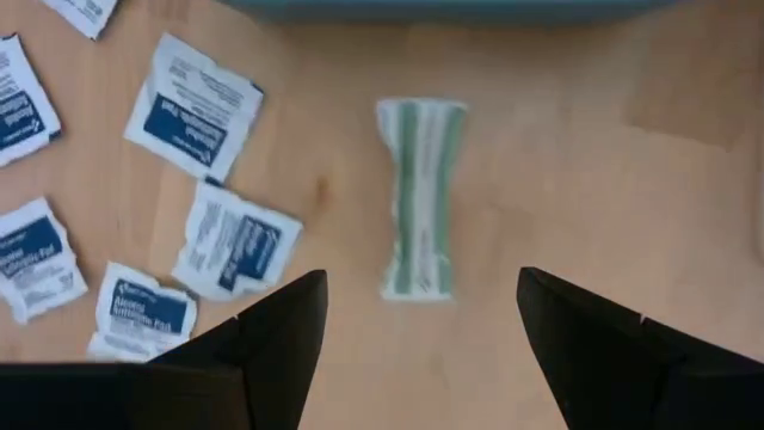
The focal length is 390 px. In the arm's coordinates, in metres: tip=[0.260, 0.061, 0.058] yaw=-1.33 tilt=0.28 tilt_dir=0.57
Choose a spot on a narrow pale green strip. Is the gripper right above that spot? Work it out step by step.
Narrow pale green strip: pixel (420, 196)
Where the gripper would land: (421, 247)
Offset right in the image ≈ -0.001 m
Offset up in the image ≈ 0.022 m
Image right, in the arm's axes = (cos(yaw), sin(yaw)) = (cos(-1.33), sin(-1.33)) = (0.238, -0.971)
Image up, in the arm's axes = (-sin(yaw), cos(yaw)) = (0.971, 0.238)
Move = offset right * image right + offset up * image up = -0.001 * (0.238, -0.971) + 0.022 * (0.971, 0.238) = (0.021, 0.006) m
New position = tip + move = (0.260, 0.061) + (0.021, 0.006) = (0.281, 0.067) m
Distance to move = sqrt(0.021^2 + 0.006^2) = 0.022 m
Lined up (within 0.02 m)? 0.022 >= 0.02, so no
